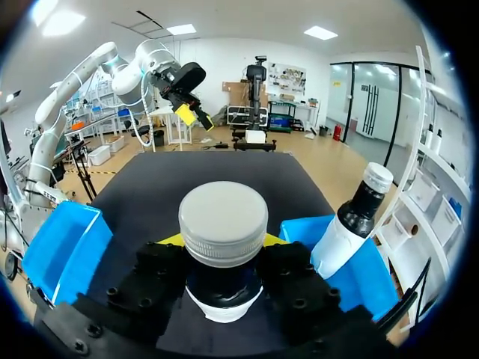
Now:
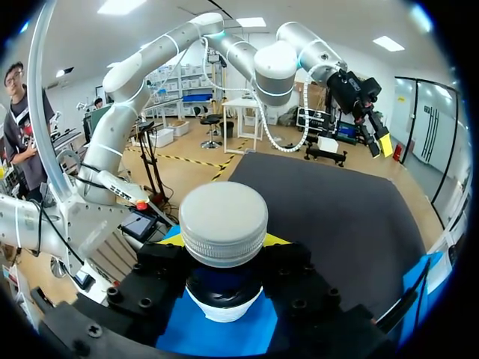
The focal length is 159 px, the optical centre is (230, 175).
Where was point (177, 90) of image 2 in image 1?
[112, 106]
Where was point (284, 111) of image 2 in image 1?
[215, 113]
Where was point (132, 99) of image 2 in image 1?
[53, 127]
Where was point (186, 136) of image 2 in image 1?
[122, 150]
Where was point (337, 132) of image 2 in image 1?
[269, 124]
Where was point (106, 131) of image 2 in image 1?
[39, 153]
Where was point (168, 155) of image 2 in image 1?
[106, 172]
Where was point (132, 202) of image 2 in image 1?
[57, 202]
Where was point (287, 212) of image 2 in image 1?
[141, 192]
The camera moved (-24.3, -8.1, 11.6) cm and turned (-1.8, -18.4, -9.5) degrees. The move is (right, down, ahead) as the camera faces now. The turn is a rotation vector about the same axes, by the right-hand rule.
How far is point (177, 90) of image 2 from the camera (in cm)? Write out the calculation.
Same point in image 1: (112, 106)
Lens distortion: too large to triangulate
Estimated depth ≈ 385.3 cm
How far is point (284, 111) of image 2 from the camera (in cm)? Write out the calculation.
Same point in image 1: (215, 113)
Lens distortion: too large to triangulate
Estimated depth ≈ 361.6 cm
